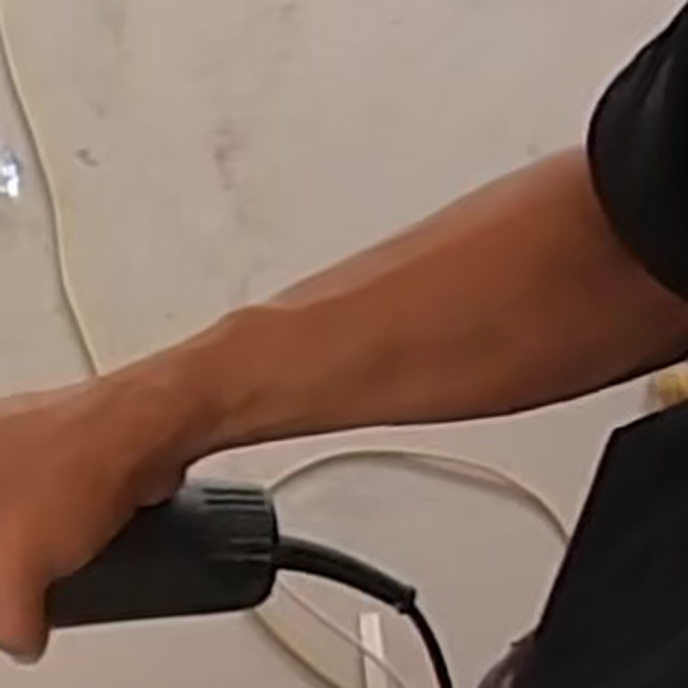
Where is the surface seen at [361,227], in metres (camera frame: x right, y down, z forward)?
(0.021, -0.146, 1.699)

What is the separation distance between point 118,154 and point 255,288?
0.27 m

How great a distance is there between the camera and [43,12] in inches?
70.75

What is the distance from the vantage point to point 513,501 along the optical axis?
3.262 feet

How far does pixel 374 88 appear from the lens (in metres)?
1.86

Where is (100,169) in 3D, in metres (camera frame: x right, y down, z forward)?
(-0.307, -0.220, 1.695)

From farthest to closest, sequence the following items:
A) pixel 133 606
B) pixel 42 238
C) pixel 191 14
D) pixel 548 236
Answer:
1. pixel 191 14
2. pixel 42 238
3. pixel 133 606
4. pixel 548 236

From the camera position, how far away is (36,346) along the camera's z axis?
1.54 m

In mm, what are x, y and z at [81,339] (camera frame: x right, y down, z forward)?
(-304, -6, 1561)

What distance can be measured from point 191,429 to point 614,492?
0.18m

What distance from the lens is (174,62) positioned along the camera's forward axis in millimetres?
1810

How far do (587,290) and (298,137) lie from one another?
1337mm

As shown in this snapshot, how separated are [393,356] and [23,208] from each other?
1.22 m

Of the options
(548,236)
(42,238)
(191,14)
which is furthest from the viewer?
(191,14)

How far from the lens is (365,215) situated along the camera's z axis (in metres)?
1.71

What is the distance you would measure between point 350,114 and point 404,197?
0.16m

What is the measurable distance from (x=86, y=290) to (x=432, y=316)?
1150 millimetres

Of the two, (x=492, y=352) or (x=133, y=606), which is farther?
(x=133, y=606)

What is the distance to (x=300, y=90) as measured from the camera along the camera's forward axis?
183.2cm

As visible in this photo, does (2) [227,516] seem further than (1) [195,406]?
Yes

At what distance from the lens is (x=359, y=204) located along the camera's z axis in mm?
1732

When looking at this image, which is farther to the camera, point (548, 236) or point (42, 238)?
point (42, 238)

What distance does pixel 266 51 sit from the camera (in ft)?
6.11
